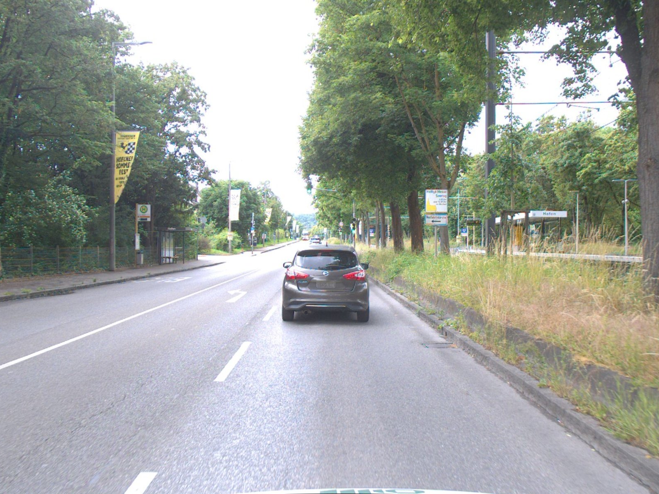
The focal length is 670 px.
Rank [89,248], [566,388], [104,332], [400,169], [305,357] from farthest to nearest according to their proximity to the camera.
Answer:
[89,248], [400,169], [104,332], [305,357], [566,388]

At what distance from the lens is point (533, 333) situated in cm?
811

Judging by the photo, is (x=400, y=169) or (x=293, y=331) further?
(x=400, y=169)

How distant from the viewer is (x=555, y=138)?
5279 centimetres

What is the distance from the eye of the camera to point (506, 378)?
7759 mm

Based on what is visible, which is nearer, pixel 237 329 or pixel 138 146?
pixel 237 329

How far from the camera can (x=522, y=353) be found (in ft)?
27.8

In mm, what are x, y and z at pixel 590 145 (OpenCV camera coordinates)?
(18919, -7020, 48053)

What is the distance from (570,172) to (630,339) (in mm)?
45357

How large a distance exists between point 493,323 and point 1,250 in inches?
757

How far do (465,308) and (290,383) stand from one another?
572 centimetres

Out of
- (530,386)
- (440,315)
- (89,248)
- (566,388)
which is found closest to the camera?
(566,388)

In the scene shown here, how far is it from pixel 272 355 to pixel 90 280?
1867cm

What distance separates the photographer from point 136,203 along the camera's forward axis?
45815 mm

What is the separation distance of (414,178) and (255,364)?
72.8 ft

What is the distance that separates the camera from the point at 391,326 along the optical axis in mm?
12772

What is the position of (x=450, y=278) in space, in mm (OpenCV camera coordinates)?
(2649, 650, 14557)

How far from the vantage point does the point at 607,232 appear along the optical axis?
10678mm

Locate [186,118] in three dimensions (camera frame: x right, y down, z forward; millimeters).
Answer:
(-9269, -7976, 43255)

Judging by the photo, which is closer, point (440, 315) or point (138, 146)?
point (440, 315)

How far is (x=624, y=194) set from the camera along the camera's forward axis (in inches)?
1737

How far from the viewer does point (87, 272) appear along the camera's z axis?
30874mm

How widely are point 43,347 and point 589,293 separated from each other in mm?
7998
